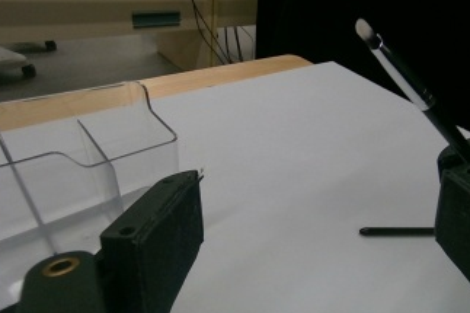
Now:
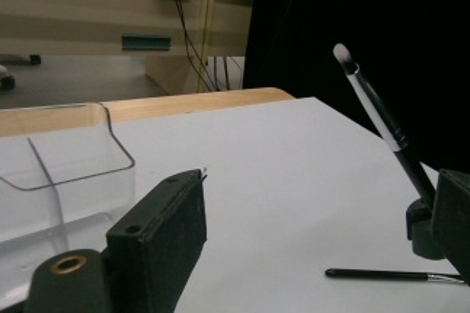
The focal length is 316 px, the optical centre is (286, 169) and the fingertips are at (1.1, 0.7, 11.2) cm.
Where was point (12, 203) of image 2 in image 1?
[77, 178]
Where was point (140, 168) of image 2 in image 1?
[180, 141]
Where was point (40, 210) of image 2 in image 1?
[100, 184]
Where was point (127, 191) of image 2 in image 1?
[172, 164]
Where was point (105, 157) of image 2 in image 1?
[149, 133]
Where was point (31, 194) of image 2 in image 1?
[92, 170]
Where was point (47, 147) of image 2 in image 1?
[95, 127]
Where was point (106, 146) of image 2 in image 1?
[148, 122]
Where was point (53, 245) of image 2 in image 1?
[108, 218]
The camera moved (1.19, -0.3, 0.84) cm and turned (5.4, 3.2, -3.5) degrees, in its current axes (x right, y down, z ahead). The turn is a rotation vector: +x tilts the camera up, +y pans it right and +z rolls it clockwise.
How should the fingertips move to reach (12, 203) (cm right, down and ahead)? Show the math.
Match in image 1: (77, 178)
Lens distortion: small
Corrected for the turn = (77, 178) rotated by (-5.4, -3.2, 3.5) degrees = (48, 195)
Parallax in x = 48 - 12 = 36 px
Pixels from centre = 48 - 286 = -238 px
Depth = (focal length * move right - pixels from centre * move ahead) / parallax = (316 * 1.19 - (-238) * 0.84) / 36 = (376.04 - (-199.92)) / 36 = 575.96 / 36 = 16.0 cm
Right of the camera = (x - centre x) * depth / focal length = (12 - 286) * 16.0 / 316 = -13.9 cm
Down from the camera = (y - centre y) * depth / focal length = (203 - 169) * 16.0 / 316 = 1.7 cm
Offset = (right, down, depth) - fingertips = (-13.9, 1.7, 16.0) - (1.1, 0.7, 11.2) = (-15.0, 1.0, 4.8) cm
Between the fingers? no
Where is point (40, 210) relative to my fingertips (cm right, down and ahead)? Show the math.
Match in image 1: (100, 184)
Lens distortion: small
Corrected for the turn = (100, 184) rotated by (-5.4, -3.2, 3.5) degrees = (72, 203)
Parallax in x = 72 - 40 = 32 px
Pixels from centre = 72 - 286 = -214 px
Depth = (focal length * move right - pixels from centre * move ahead) / parallax = (316 * 1.19 - (-214) * 0.84) / 32 = (376.04 - (-179.76)) / 32 = 555.8 / 32 = 17.4 cm
Right of the camera ~ -13.7 cm
Down from the camera ~ 2.3 cm
Offset = (right, down, depth) - fingertips = (-13.7, 2.3, 17.4) - (1.1, 0.7, 11.2) = (-14.8, 1.6, 6.2) cm
Between the fingers? no
